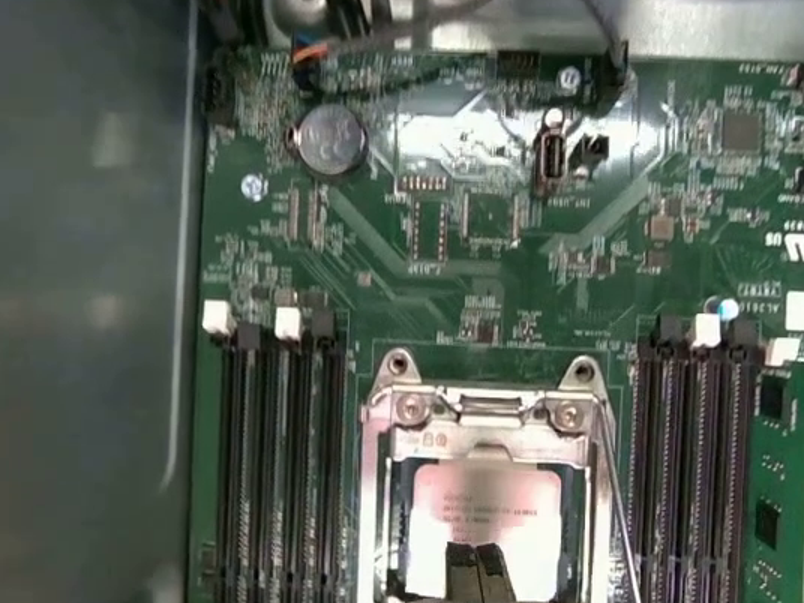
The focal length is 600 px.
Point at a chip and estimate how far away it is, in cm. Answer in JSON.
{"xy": [738, 126], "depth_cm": 17.7}
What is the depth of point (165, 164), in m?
0.166
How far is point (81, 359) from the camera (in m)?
0.133
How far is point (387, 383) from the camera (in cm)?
17.9
